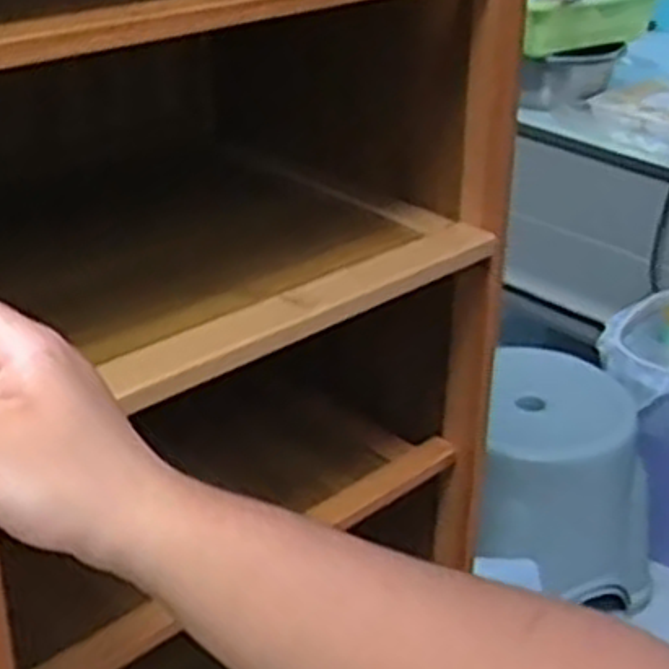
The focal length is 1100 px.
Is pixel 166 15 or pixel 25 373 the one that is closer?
pixel 25 373

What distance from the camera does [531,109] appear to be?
168.5 centimetres

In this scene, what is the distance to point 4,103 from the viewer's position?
0.779 metres

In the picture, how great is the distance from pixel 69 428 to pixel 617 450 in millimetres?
992

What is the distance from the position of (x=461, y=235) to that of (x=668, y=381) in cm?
74.0

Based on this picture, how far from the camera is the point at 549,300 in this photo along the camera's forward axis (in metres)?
1.716

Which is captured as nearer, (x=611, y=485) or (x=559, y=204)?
(x=611, y=485)

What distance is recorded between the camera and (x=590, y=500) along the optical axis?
1.291 metres

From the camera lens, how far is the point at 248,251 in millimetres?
752

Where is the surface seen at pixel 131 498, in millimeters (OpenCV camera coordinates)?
(-73, 59, 397)

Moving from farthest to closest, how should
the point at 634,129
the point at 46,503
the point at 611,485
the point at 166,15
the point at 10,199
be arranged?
the point at 634,129 > the point at 611,485 > the point at 10,199 > the point at 166,15 > the point at 46,503

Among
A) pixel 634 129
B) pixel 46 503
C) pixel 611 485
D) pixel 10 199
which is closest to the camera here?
pixel 46 503

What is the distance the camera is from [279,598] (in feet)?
1.309

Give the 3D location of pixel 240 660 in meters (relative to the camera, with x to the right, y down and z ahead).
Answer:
(-0.035, 0.121, 0.413)

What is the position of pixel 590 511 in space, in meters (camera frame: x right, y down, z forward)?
(0.304, 0.211, 1.300)

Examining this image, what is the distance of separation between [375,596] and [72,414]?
12.8 centimetres

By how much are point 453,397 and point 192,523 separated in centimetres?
37.6

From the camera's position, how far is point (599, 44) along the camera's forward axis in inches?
65.25

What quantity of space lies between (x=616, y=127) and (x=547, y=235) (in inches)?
7.94

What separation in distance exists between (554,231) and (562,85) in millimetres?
224

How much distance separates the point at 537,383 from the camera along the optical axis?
1341 millimetres

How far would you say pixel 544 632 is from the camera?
395mm

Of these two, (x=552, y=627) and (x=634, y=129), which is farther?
(x=634, y=129)
